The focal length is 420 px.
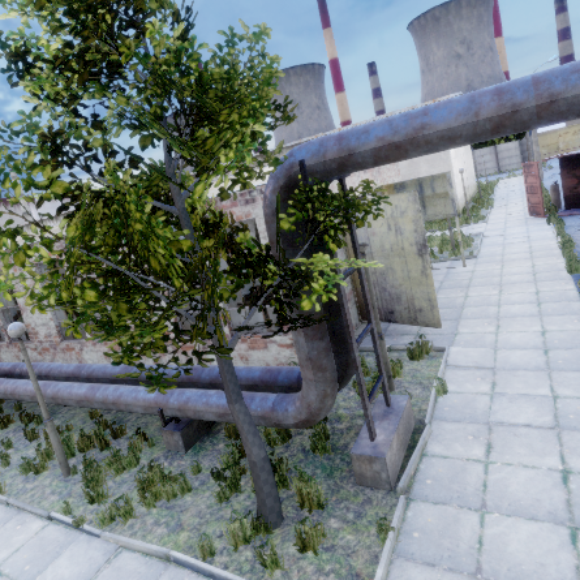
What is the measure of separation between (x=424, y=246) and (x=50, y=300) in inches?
375

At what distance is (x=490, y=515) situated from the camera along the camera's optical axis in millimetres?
5905

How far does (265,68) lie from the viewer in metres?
4.64

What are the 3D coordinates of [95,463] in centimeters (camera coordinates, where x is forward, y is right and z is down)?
(928, -424, 373)

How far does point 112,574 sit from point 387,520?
4.07 meters

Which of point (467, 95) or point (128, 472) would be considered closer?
point (467, 95)

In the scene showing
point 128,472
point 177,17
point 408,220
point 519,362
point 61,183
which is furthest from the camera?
point 408,220

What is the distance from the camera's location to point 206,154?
4920 mm

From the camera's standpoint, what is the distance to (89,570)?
21.2ft

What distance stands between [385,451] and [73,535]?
544 cm

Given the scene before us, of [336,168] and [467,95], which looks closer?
[467,95]

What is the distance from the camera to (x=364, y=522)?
6.25m

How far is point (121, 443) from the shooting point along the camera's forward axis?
9876 millimetres

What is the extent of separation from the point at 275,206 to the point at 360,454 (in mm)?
4034

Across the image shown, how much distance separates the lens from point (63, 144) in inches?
190

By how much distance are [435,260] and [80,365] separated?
1480 cm

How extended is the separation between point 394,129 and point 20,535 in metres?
9.13

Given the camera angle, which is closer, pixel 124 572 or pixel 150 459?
pixel 124 572

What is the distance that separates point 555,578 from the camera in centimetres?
497

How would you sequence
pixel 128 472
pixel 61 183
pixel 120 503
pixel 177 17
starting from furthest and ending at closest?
1. pixel 128 472
2. pixel 120 503
3. pixel 177 17
4. pixel 61 183

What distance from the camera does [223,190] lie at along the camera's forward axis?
6006 millimetres

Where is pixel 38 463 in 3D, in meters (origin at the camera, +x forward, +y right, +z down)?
(9.38, -5.58, 3.79)

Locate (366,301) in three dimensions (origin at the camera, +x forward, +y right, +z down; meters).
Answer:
(7.27, 1.31, 0.17)
